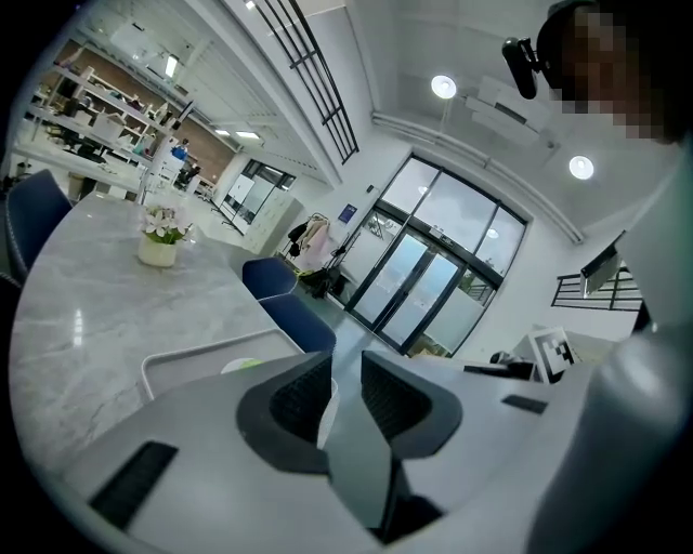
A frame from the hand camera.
### What depth does the camera see point <327, 299> at, in feet?
12.6 feet

### How far is point <443, 326> from where the picture was taken, in feet?
10.5 feet

### I'd like to know the distance between point <327, 299> and point <340, 130>. [feet]
13.0 feet

### What's the depth of point <366, 207> in this frame, in feet?
12.0 feet

### How far away from the viewer does point <199, 298> sit, in feet?
1.3 feet

### depth from camera for point <348, 171>
[feet]
12.7 feet

### How far from the camera would you say point <326, 302> is, in feet?
11.8 feet

